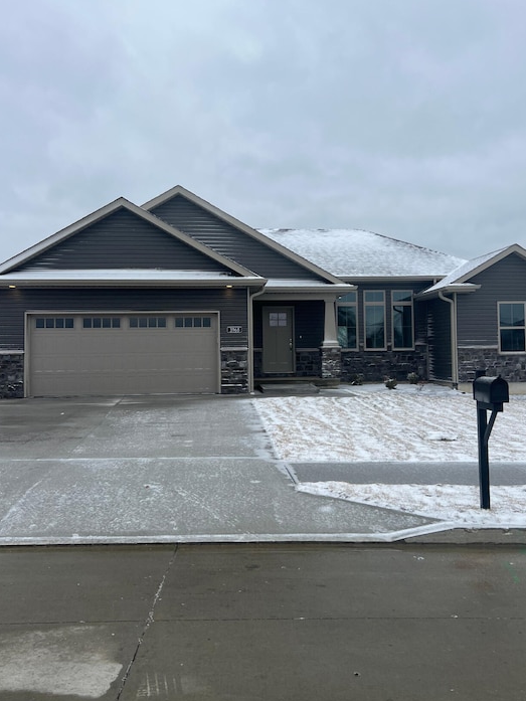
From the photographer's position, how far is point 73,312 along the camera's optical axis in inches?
637

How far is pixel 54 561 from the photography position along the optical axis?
194 inches

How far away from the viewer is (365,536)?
538cm

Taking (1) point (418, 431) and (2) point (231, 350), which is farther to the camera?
(2) point (231, 350)

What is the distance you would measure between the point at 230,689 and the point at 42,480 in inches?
183

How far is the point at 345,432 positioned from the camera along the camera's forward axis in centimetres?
1071

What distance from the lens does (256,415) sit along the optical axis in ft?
41.5

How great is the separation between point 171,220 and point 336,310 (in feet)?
20.1

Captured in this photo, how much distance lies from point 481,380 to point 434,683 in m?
3.41

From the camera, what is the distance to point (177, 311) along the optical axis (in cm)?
1651

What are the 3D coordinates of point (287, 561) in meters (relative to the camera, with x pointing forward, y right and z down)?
(4.92, 0.19, 1.65)

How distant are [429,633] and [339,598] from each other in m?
0.68

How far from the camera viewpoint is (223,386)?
54.7ft

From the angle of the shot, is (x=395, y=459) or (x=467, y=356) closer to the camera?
(x=395, y=459)

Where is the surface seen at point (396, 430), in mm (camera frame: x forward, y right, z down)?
(11075, 2384, 1429)

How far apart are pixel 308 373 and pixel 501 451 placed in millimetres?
11337

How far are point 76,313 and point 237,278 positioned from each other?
4.31m

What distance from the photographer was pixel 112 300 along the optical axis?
16.3 m

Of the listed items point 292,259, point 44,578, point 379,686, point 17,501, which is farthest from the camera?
point 292,259

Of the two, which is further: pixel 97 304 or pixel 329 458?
pixel 97 304

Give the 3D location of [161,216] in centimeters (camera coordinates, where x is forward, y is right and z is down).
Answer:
(1932, -319, -420)

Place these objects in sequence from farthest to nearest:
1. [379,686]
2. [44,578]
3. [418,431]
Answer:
1. [418,431]
2. [44,578]
3. [379,686]

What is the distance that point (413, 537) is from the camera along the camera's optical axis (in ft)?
17.6
